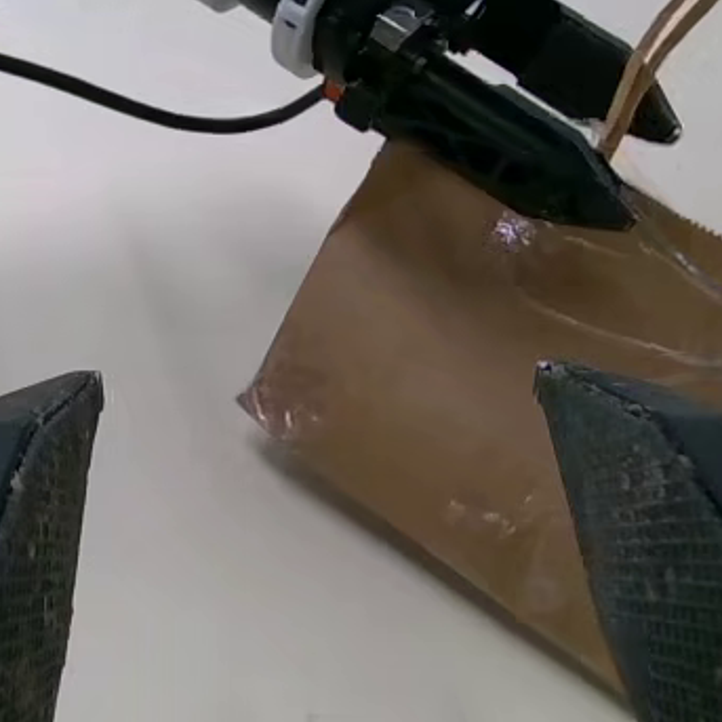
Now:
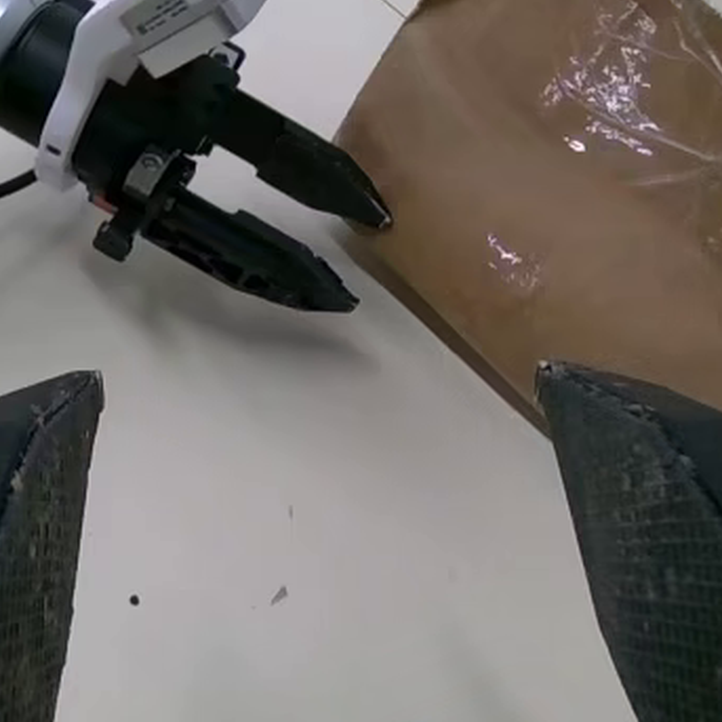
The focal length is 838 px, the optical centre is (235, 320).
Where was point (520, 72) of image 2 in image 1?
hidden
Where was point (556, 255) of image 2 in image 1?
hidden
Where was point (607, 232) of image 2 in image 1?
hidden
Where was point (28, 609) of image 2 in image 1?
on the gripper
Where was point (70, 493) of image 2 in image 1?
on the gripper
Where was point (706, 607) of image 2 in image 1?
on the gripper
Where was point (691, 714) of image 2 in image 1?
on the gripper
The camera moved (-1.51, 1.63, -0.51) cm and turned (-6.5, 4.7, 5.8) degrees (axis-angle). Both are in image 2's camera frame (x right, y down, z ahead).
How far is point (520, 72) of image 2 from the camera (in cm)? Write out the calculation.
Same point in image 1: hidden, so can't triangulate
Estimated depth ≈ 27.9 cm
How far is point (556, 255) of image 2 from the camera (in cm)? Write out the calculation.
Same point in image 1: hidden, so can't triangulate
Estimated depth ≈ 27.1 cm
